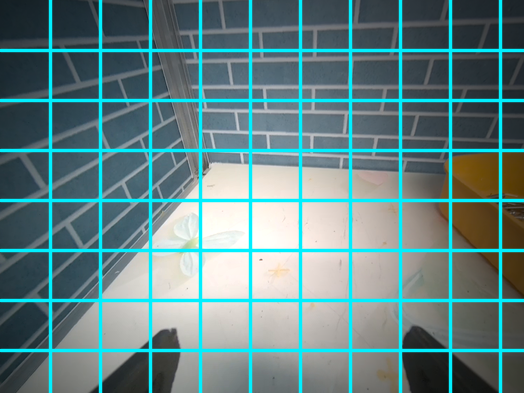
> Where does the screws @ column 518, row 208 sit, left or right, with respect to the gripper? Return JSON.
{"estimate": "right"}
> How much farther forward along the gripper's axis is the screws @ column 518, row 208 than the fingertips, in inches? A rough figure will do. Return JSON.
{"estimate_in": 9}
